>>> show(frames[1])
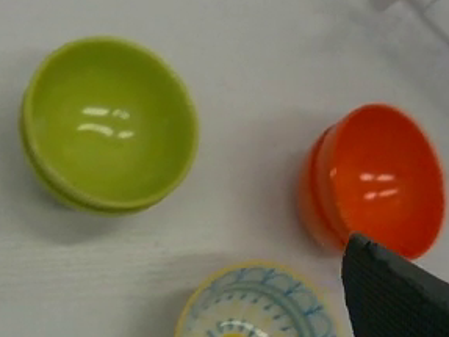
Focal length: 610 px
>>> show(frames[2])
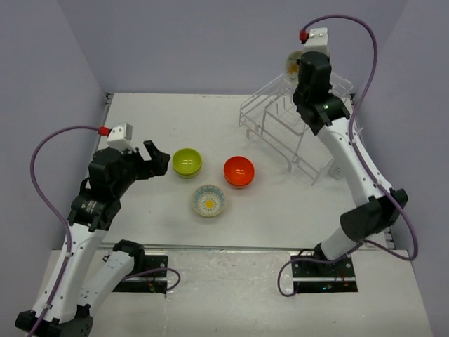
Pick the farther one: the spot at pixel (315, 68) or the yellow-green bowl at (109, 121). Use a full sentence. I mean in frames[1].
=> Between the spot at pixel (315, 68) and the yellow-green bowl at (109, 121), the greater distance from the camera belongs to the spot at pixel (315, 68).
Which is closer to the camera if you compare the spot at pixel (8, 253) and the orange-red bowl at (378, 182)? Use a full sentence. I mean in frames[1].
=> Measured from the camera, the closer of the spot at pixel (8, 253) and the orange-red bowl at (378, 182) is the spot at pixel (8, 253).
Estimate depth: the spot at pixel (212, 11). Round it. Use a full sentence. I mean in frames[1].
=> The photo places the spot at pixel (212, 11) at a depth of 0.51 meters.
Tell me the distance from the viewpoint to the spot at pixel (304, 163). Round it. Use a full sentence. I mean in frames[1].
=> In camera coordinates, the spot at pixel (304, 163) has a depth of 0.45 meters.
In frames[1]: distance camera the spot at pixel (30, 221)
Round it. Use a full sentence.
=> In camera coordinates, the spot at pixel (30, 221) has a depth of 0.40 meters.
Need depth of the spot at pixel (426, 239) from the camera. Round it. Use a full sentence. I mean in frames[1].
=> The depth of the spot at pixel (426, 239) is 0.45 meters.
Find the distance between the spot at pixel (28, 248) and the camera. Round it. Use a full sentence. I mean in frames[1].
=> The distance from the camera to the spot at pixel (28, 248) is 0.39 meters.
